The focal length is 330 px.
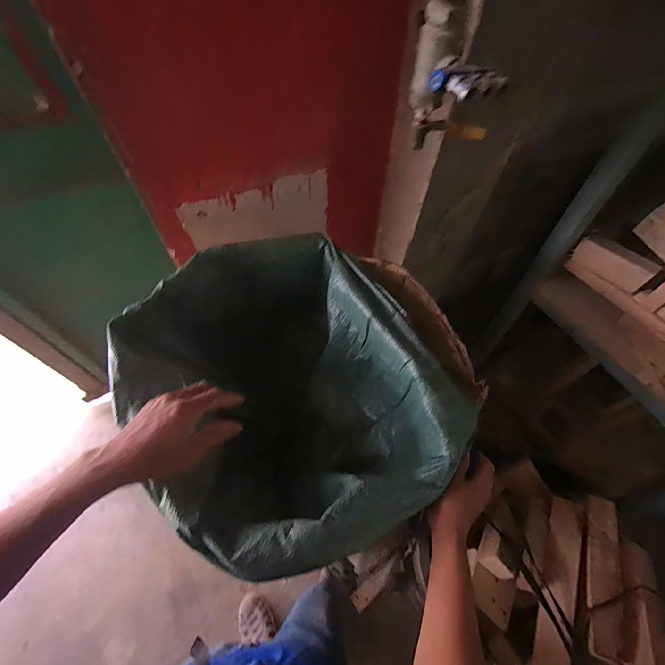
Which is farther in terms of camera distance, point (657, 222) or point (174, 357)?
point (657, 222)

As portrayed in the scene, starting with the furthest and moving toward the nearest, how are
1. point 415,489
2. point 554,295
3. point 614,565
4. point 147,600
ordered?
1. point 147,600
2. point 554,295
3. point 614,565
4. point 415,489

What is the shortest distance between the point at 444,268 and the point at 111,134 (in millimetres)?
829

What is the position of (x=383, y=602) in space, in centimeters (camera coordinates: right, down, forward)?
(17.7, 93.4, 113.7)

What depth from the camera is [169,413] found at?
1.221ft

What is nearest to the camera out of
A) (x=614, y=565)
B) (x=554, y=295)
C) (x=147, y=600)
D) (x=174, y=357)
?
(x=174, y=357)

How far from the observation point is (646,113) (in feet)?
2.108

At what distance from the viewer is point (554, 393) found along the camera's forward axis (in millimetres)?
1226

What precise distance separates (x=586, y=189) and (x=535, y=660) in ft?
3.508

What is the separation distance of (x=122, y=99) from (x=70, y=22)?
107 millimetres

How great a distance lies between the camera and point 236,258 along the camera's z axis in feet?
2.235

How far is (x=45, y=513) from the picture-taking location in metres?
0.313

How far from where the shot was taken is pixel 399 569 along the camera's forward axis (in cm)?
113.7

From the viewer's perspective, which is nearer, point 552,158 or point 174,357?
point 174,357

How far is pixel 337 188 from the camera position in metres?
0.951

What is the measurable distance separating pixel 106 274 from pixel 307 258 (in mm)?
835

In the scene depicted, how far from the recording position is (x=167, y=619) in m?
1.135

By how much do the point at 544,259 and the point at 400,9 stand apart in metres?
0.697

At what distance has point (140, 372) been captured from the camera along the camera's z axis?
0.568 metres

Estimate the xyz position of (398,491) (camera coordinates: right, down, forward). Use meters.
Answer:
(0.097, 0.234, 0.482)

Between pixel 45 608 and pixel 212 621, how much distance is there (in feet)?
1.836

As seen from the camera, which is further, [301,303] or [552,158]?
[552,158]

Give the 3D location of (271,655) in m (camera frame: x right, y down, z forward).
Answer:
(-0.098, 0.519, 0.527)
